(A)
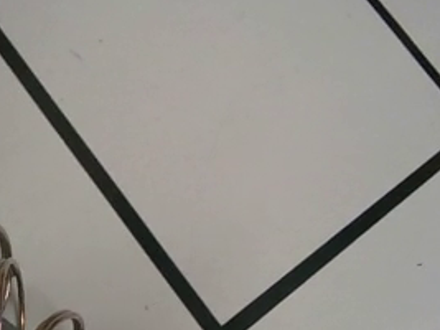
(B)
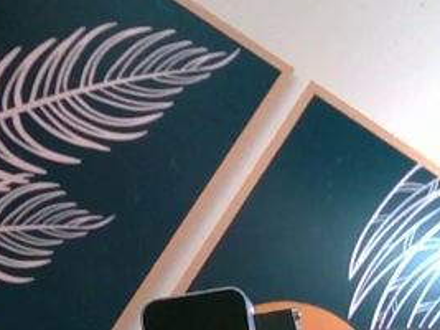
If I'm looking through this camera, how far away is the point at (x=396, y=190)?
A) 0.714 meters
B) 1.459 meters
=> A
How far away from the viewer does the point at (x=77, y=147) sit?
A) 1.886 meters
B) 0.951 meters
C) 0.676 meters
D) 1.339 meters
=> C
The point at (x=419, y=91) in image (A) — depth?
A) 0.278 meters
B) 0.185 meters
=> B
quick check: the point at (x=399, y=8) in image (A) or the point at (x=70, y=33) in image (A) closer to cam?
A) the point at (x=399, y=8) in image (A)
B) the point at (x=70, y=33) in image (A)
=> B
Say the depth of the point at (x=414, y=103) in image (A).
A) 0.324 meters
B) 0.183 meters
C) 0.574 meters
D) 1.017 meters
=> B
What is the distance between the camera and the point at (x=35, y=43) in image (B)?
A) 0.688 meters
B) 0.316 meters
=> A
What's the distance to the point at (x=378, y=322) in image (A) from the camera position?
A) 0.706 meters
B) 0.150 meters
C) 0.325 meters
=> B
